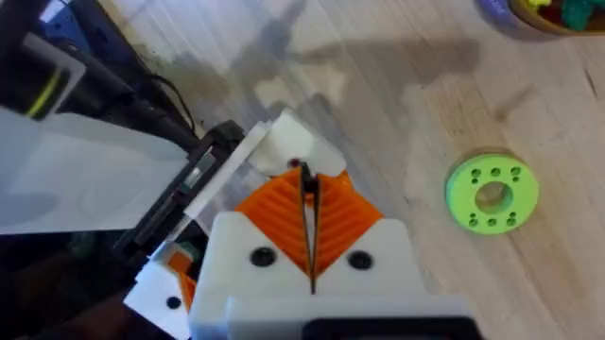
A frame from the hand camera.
What's the distance to the spot at pixel (154, 233) from the camera position, in inches?
It's roughly 8.6 inches from the lens.
What's the distance to the spot at pixel (178, 136) from the camera position, in inches?
It's roughly 8.6 inches from the lens.
What's the distance to the spot at pixel (231, 205) from the camera position, in inches?
It's roughly 16.8 inches from the lens.
What's the distance to the spot at pixel (533, 257) from the camera position, in inches?
It's roughly 15.7 inches from the lens.
What's the distance to the spot at pixel (77, 197) from the camera position, in inches?
It's roughly 6.4 inches from the lens.
